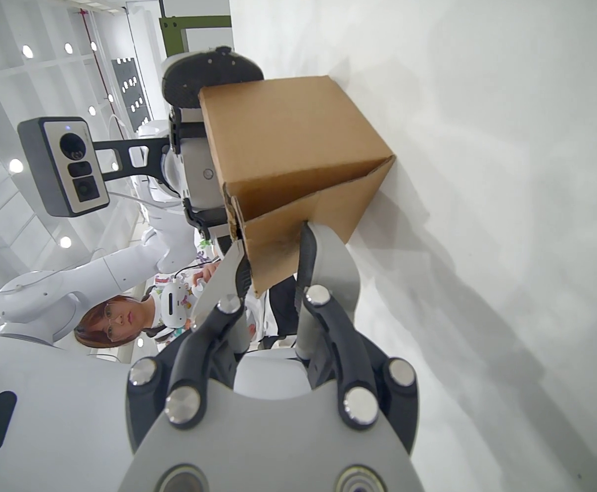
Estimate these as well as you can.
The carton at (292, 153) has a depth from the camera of 10.2 centimetres.
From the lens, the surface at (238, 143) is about 10.3 centimetres away.
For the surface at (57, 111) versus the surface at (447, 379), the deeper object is the surface at (57, 111).
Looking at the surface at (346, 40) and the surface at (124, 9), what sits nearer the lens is the surface at (346, 40).
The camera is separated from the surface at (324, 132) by 11.1 centimetres.
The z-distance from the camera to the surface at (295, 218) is 10.6 centimetres.
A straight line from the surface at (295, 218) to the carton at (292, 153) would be 2.9 centimetres long.
